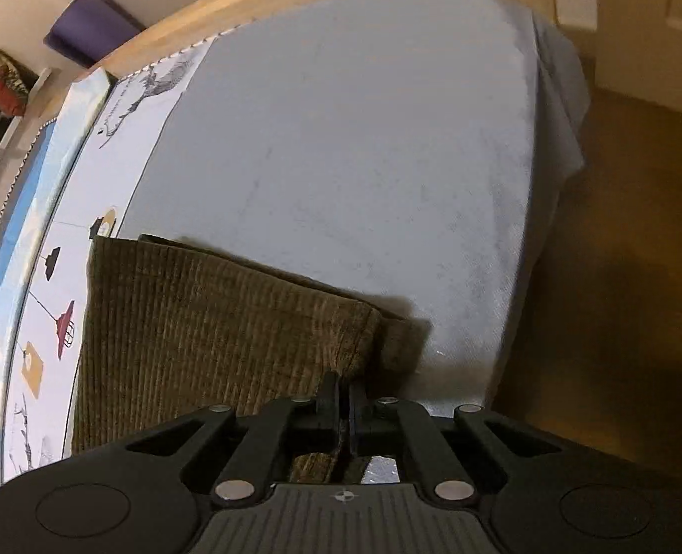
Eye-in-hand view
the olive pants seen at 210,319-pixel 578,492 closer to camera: Pixel 578,492
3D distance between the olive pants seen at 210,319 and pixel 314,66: 23 centimetres
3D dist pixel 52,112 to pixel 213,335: 126 centimetres
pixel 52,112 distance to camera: 87 centimetres
